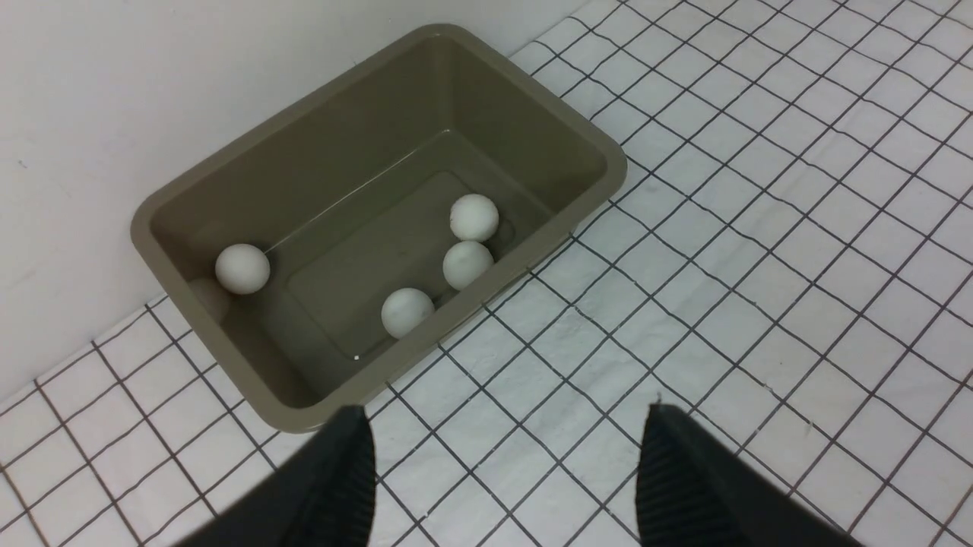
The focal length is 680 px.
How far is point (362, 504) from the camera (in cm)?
10.9
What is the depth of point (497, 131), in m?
0.587
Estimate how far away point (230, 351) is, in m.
0.432
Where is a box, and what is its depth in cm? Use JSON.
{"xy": [343, 121], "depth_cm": 55.3}
